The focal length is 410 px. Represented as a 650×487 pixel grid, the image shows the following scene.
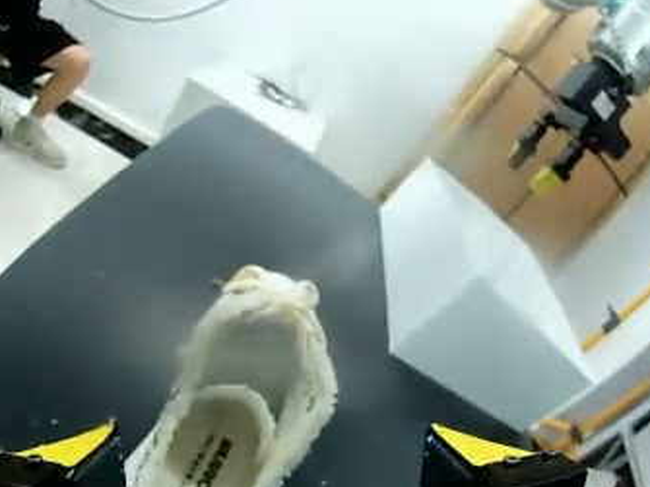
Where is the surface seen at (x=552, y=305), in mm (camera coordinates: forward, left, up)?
(639, -404, -97)

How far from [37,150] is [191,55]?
2.386ft

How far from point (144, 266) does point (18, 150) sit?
149.0 centimetres

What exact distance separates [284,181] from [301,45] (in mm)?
1040

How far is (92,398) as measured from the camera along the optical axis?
0.218 m

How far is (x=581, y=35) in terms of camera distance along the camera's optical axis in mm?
1158

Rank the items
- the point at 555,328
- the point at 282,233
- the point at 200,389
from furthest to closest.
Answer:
the point at 555,328
the point at 282,233
the point at 200,389

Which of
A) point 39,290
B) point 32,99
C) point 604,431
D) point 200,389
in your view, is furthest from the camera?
point 604,431

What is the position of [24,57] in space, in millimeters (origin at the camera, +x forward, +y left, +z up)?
(1001, 973, 671)

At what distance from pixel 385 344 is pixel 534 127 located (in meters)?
0.350

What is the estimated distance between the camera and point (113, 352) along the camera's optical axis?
25.3cm

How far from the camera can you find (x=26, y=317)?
8.78 inches

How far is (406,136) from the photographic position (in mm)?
1545

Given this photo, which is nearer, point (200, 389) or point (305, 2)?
point (200, 389)

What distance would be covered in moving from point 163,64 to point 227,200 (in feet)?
4.382

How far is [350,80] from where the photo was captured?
1471 millimetres

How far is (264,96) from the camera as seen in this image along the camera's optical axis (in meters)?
1.372

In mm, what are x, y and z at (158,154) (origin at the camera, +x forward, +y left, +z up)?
(467, 202, 114)

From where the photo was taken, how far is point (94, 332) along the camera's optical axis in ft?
0.830

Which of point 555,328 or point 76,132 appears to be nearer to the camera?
point 555,328

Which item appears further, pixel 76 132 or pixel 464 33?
pixel 76 132

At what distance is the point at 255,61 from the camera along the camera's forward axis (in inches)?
57.72

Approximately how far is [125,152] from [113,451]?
1875 mm
